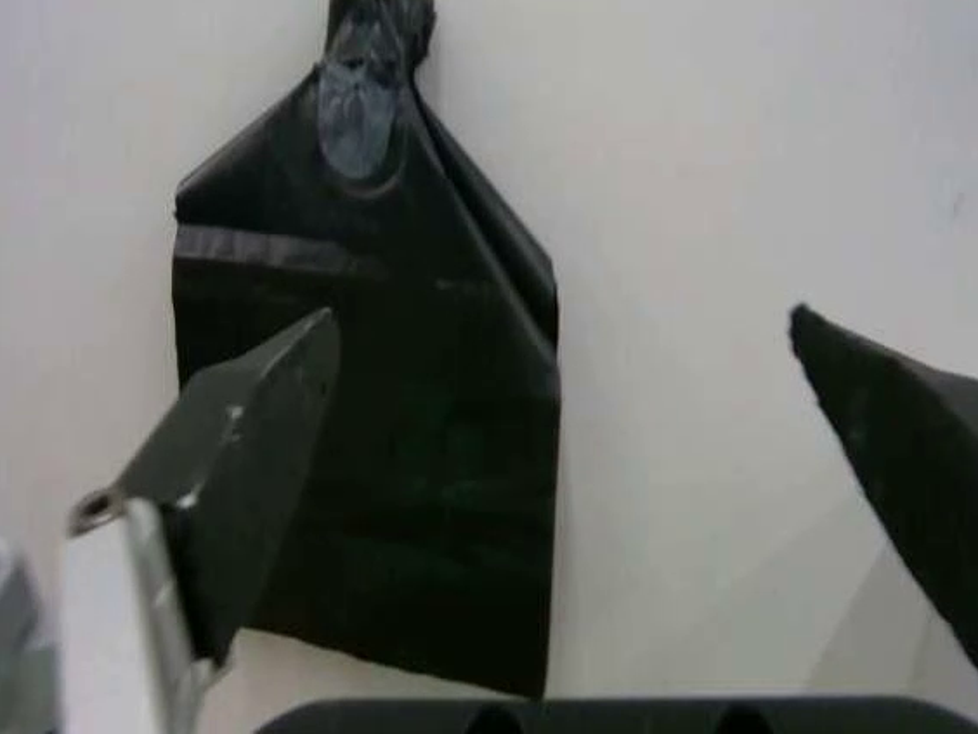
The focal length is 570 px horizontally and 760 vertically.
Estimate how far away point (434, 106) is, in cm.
43.8
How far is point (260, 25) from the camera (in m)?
0.44
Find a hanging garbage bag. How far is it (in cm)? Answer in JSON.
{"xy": [389, 406], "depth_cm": 44.6}
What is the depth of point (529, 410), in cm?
43.4
